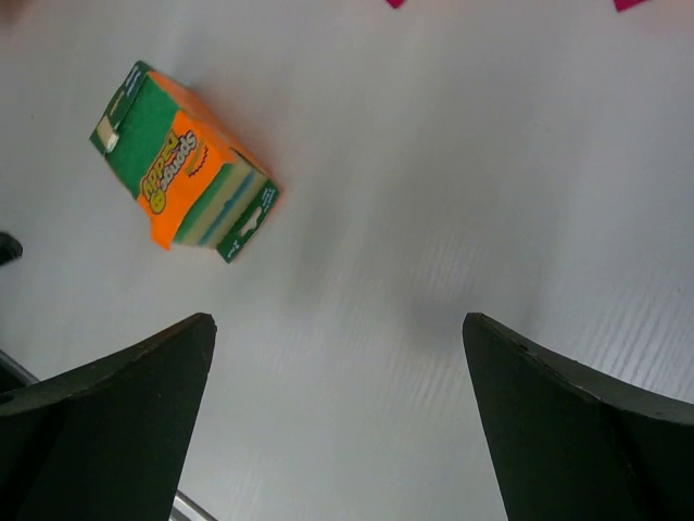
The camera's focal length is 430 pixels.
> depth from camera for point (5, 219)
No need to be exact.
427 millimeters
> Please determine how far apart point (5, 219) and point (307, 280) are. No need to be exact.
353 millimeters
> Let me know the depth of point (89, 396). No need to be exact.
80 millimeters
> I want to know how far point (319, 482) is from point (431, 181). No need to be exact.
206 millimeters
> Distance of point (431, 181) from the lens? No need to be exact.
254 millimeters
> Please compute the straight-line distance between point (285, 388) and point (89, 396). No need to be exact.
218 millimeters
